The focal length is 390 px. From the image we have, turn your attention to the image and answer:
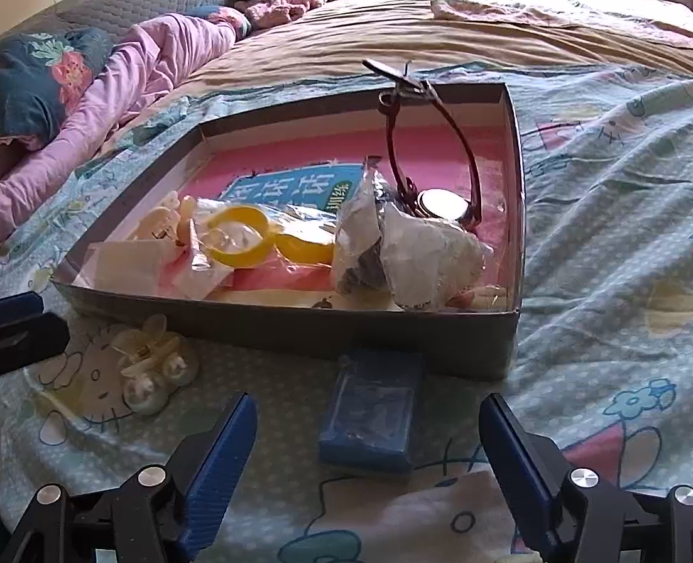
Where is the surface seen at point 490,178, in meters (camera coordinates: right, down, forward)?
(0.089, -0.065, 0.223)

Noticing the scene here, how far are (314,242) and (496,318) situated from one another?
107mm

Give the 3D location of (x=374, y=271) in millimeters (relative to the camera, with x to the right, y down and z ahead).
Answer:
(12, -4, 163)

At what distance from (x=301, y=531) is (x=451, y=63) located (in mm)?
499

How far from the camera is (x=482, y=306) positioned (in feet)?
0.523

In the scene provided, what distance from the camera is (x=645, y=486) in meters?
0.085

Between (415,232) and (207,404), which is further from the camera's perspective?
(207,404)

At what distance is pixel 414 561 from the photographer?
0.096m

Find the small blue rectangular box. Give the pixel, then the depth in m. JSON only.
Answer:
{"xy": [373, 417], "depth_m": 0.117}

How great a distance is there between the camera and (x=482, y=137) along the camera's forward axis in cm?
26.1

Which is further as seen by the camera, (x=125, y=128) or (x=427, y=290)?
(x=125, y=128)

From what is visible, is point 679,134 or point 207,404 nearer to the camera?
point 207,404

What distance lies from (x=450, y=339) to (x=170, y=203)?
0.226 m

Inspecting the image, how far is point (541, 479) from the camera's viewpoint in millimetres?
68

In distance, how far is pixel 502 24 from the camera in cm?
52.4

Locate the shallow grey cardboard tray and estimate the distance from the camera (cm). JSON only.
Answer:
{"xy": [309, 329], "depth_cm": 14.5}

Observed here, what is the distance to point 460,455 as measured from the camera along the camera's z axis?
121 millimetres

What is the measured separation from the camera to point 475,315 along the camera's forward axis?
11.5 cm

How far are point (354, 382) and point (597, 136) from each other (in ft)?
0.770
